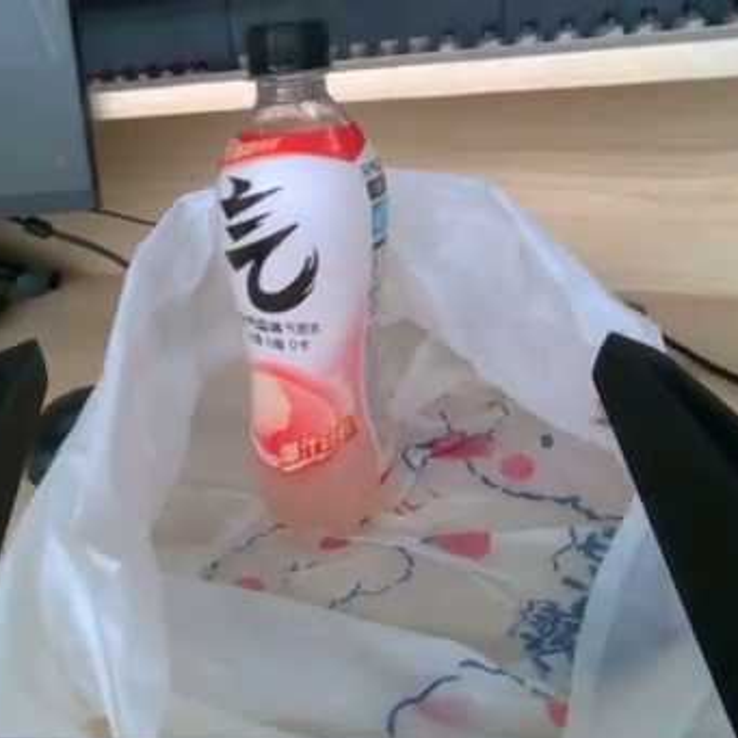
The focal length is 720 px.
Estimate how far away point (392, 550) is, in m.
0.307
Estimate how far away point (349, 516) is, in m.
0.319
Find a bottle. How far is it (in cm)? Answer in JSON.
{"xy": [304, 185], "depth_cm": 24.7}
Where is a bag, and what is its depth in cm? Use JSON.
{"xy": [477, 624], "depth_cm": 26.7}
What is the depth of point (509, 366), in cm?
35.7
